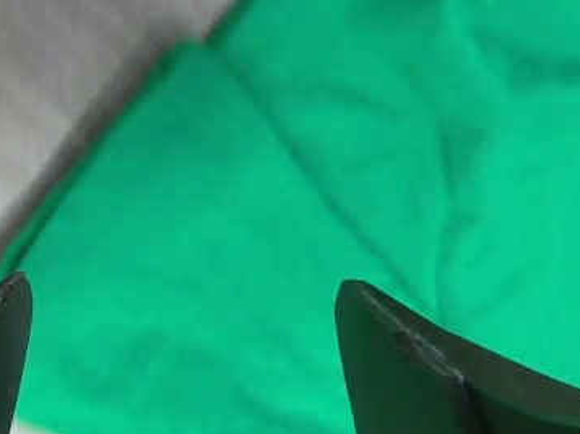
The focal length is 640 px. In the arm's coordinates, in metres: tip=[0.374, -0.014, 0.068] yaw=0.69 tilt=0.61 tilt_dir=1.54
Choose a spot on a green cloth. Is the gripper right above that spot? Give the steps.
Green cloth: at (452, 108)
Going straight down, the gripper lands at: (115, 203)
Gap right in the image ≈ 0.126 m
Gap up in the image ≈ 0.018 m
Image right, in the arm's axes = (cos(yaw), sin(yaw)) = (cos(0.69), sin(0.69)) = (0.771, 0.637)
Image up, in the arm's axes = (-sin(yaw), cos(yaw)) = (-0.637, 0.771)
Move = gap right × image right + gap up × image up = 0.126 × (0.771, 0.637) + 0.018 × (-0.637, 0.771) = (0.086, 0.094) m
Goal = tip + move = (0.374, -0.014) + (0.086, 0.094) = (0.460, 0.080) m
Distance to move = √(0.086² + 0.094²) = 0.127 m
Lined up (within 0.02 m)? 0.127 ≥ 0.02, so no
